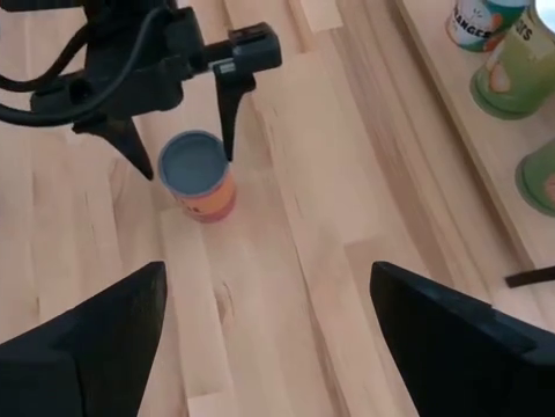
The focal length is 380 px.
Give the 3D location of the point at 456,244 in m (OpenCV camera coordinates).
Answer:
(0.177, 0.037, 0.395)

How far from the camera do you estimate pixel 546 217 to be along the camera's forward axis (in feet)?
1.173

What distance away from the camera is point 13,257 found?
15.31 inches

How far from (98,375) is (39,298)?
1.276 ft

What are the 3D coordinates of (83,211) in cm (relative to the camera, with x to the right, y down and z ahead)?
(-21.8, 0.3, 40.4)

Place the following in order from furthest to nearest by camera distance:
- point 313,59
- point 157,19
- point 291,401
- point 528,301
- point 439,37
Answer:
point 313,59 > point 439,37 > point 528,301 > point 291,401 > point 157,19

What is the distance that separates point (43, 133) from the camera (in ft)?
1.431

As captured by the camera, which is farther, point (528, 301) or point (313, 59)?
point (313, 59)

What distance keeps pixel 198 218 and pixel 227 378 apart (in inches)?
6.19

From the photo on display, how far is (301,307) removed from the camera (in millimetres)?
375

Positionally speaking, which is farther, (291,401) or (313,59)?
(313,59)

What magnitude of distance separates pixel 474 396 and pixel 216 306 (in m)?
0.324

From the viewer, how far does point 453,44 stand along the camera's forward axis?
419 millimetres

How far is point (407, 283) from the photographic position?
0.093 metres

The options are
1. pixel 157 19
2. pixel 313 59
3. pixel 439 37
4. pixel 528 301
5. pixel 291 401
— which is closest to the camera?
pixel 157 19

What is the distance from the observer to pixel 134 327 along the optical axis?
7.8cm

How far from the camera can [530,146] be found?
38.1cm

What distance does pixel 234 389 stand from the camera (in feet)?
1.153

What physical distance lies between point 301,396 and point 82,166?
0.342 meters

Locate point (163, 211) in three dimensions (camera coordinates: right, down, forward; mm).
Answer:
(-125, 3, 404)

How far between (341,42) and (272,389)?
40.2 cm

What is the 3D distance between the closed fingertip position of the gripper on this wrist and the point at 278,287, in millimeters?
277

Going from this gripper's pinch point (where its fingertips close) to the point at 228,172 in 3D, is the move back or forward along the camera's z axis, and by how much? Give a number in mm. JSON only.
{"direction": "forward", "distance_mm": 223}

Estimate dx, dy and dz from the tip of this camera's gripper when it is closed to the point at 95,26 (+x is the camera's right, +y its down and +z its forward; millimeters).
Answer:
(-116, -136, 121)

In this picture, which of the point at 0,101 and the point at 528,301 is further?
the point at 0,101

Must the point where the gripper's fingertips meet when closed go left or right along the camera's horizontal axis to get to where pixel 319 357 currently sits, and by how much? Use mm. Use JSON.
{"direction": "right", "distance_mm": 40}

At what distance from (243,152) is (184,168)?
10.2 cm
